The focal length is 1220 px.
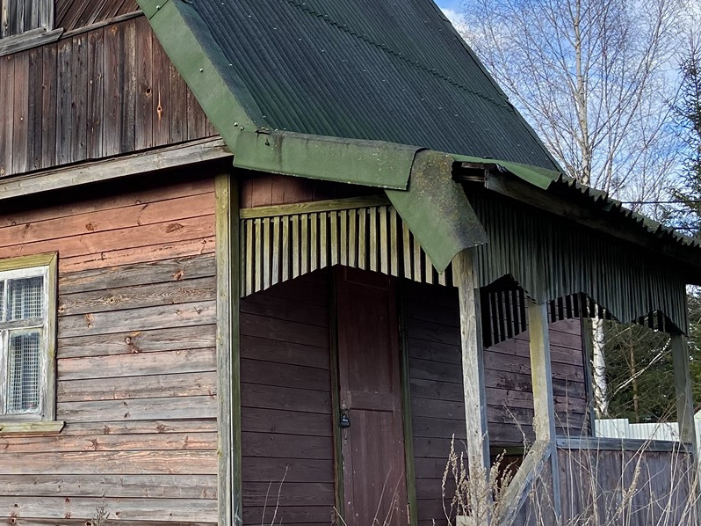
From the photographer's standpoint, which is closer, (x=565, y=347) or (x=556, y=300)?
(x=556, y=300)

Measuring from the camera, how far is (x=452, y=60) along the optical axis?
37.1 feet

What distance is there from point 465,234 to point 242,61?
2014 mm

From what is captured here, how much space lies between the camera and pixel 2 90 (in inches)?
312

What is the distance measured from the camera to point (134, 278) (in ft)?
23.6

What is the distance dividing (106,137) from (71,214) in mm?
588

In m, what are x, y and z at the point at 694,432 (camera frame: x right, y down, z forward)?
(2.30, 1.14, 8.79)

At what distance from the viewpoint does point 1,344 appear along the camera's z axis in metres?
7.81

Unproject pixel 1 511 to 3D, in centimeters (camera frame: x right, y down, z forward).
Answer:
(-220, 158, 757)

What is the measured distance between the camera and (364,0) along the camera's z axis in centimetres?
1020

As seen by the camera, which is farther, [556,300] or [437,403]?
[437,403]

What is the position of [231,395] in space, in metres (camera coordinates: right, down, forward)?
(-0.66, 0.73, 6.73)

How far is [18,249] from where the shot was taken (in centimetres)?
776

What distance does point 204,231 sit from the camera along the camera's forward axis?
22.8 feet

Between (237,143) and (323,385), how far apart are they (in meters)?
1.89

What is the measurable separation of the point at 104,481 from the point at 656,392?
66.2 ft

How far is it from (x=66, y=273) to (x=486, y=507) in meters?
3.49

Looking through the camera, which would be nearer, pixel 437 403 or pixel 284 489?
pixel 284 489

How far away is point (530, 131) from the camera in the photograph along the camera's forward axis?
11616 mm

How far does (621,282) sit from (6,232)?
386 cm

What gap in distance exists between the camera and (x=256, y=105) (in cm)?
654

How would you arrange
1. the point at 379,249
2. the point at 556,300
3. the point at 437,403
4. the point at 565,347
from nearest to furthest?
the point at 379,249
the point at 556,300
the point at 437,403
the point at 565,347

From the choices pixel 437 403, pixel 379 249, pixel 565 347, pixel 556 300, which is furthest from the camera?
pixel 565 347
